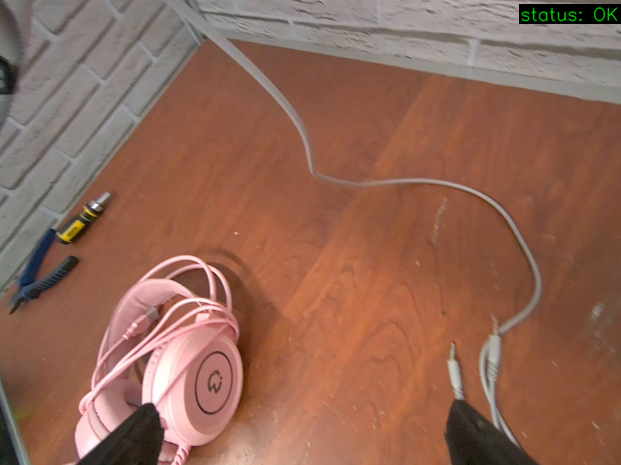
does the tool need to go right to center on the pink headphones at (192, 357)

No

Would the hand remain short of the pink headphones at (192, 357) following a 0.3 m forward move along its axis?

No

